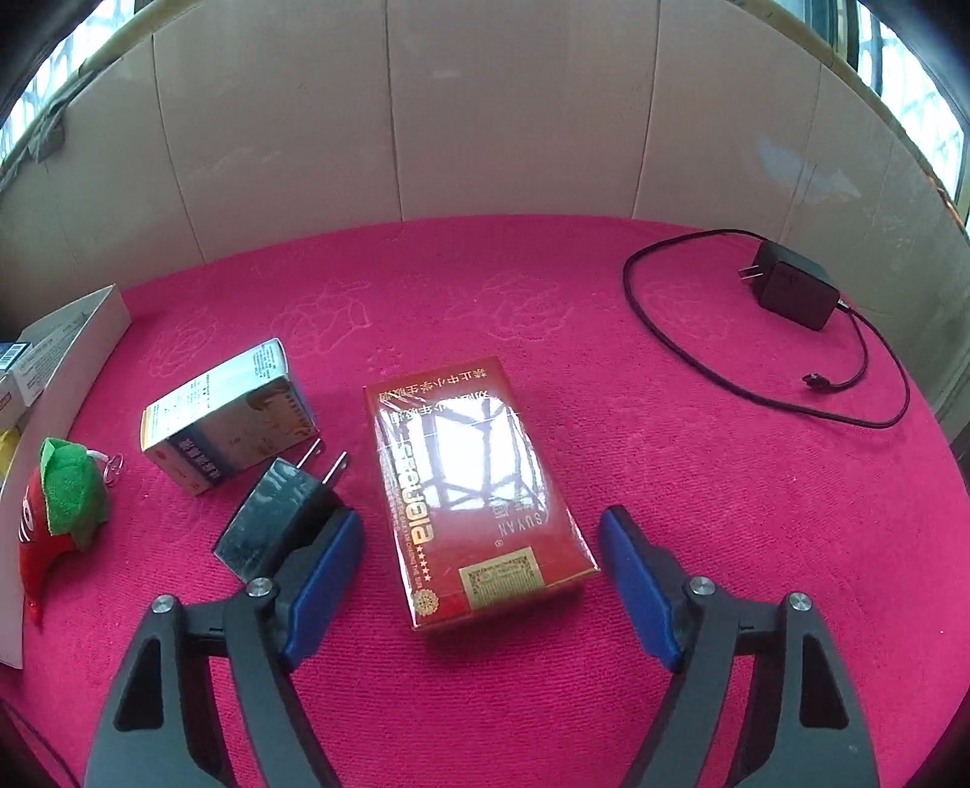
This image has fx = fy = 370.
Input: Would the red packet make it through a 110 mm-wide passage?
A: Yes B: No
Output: A
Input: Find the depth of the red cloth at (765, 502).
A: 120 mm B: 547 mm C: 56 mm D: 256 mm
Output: A
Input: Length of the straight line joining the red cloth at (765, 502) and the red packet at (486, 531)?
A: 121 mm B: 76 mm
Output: A
